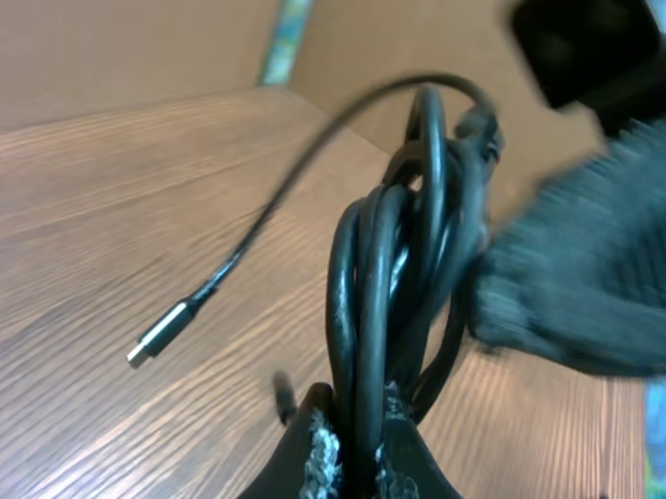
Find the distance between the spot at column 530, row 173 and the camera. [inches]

28.0

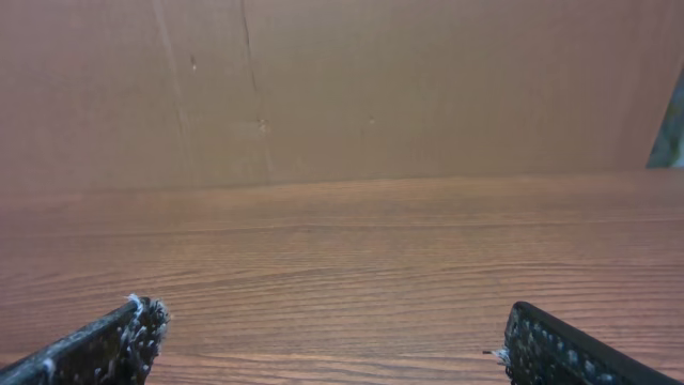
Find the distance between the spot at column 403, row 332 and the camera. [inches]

12.5

